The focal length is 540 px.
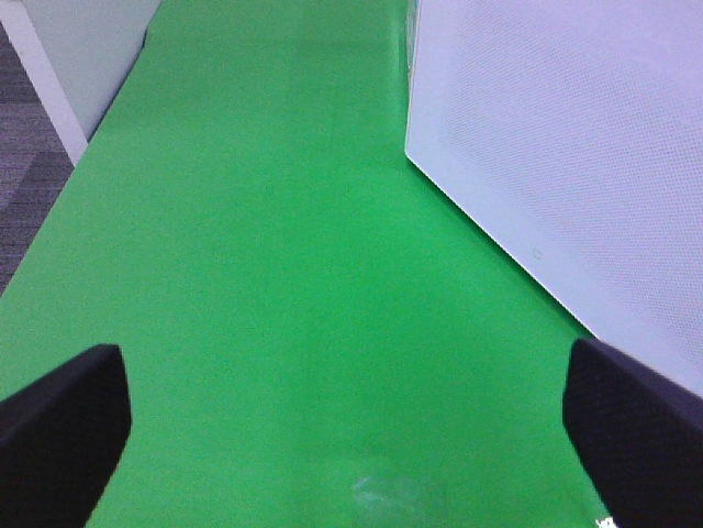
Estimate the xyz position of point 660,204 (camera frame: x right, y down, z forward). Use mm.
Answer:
(174, -20, 306)

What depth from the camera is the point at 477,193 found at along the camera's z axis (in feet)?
1.498

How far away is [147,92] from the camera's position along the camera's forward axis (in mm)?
642

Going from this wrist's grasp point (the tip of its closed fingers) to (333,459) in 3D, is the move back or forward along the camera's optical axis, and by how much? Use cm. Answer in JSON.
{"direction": "forward", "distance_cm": 23.5}

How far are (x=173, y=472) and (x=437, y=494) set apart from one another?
0.557 ft

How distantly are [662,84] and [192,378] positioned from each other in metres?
0.348

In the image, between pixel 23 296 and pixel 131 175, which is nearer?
pixel 23 296

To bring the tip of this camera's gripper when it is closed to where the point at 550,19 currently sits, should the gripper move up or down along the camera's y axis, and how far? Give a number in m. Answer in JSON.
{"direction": "up", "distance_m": 0.162}

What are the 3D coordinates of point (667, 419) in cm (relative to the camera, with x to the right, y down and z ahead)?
(5.1, 2.9, 8.8)

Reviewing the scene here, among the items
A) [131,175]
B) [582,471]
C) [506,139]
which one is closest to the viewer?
[582,471]

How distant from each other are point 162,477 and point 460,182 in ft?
1.054

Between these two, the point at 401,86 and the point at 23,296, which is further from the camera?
the point at 401,86

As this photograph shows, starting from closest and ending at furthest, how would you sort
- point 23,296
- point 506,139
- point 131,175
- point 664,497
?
point 664,497 → point 506,139 → point 23,296 → point 131,175

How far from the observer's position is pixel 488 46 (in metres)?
0.382

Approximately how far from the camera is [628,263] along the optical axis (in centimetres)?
34.4

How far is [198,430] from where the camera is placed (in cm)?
37.2

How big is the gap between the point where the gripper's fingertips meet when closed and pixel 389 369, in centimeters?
28.5

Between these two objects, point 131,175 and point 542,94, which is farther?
point 131,175

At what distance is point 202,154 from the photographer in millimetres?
566

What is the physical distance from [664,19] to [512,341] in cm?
23.6

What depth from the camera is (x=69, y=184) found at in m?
0.544

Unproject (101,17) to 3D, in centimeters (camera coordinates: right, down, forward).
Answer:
(-28.0, -25.2, 61.9)

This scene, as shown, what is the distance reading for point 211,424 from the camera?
37.4 centimetres

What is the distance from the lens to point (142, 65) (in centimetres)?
68.3

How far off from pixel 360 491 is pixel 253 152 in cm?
35.1

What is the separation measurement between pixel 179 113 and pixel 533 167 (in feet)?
1.328

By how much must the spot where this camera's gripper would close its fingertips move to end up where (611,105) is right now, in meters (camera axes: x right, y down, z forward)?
(0.148, -0.108, 0.188)
